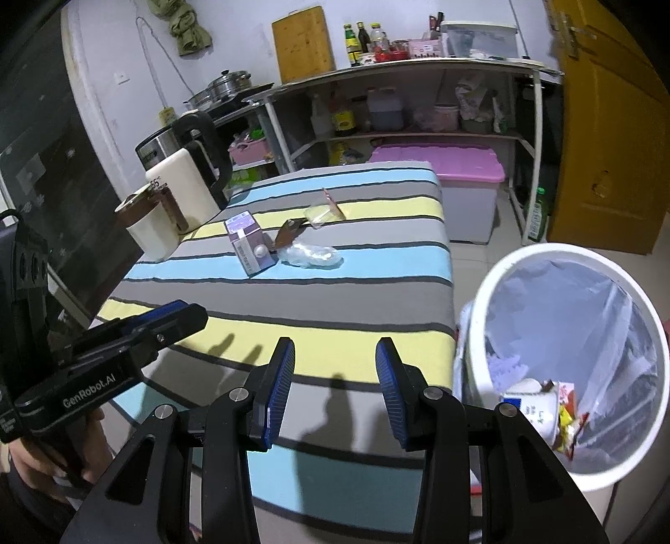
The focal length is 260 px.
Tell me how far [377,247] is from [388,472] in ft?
0.701

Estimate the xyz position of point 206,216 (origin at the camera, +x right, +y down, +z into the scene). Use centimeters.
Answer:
(-25.4, -13.1, 46.0)

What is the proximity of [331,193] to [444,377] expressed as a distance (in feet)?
1.050

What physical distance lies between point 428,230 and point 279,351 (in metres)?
0.228

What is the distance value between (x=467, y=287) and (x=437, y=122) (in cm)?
70.6

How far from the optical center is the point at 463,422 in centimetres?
6.1

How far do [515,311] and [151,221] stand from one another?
0.556 meters

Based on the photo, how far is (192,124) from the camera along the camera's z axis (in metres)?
0.346

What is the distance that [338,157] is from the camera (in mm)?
1261

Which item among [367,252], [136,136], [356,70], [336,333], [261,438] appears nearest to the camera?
[261,438]

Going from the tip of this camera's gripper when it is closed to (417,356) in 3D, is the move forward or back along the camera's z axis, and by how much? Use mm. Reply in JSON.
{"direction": "forward", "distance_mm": 47}

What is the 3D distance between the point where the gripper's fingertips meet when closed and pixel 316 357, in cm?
7.4

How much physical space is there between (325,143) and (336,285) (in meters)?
1.282

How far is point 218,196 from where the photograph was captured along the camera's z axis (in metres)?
0.469

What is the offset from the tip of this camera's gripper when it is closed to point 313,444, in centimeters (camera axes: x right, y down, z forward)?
(-1.5, 7.3, 1.9)

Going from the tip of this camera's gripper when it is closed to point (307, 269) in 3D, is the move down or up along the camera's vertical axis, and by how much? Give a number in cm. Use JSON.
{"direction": "up", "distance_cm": 4.9}

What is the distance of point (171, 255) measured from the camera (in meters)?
0.417

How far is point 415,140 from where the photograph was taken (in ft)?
3.349

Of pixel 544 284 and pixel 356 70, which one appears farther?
pixel 356 70

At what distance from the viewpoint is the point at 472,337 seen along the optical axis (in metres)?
0.167

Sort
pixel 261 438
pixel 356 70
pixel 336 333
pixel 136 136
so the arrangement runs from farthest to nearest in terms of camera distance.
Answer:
pixel 136 136 > pixel 356 70 > pixel 336 333 > pixel 261 438

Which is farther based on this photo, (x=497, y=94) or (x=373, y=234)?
(x=497, y=94)

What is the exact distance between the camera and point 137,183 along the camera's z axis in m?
1.011

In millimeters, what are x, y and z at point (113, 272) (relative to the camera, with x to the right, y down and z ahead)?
(-1419, -59, 1209)

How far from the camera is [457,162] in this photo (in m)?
0.795

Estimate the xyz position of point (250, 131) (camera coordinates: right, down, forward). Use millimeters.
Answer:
(-373, -679, 979)

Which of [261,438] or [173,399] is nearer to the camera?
[261,438]
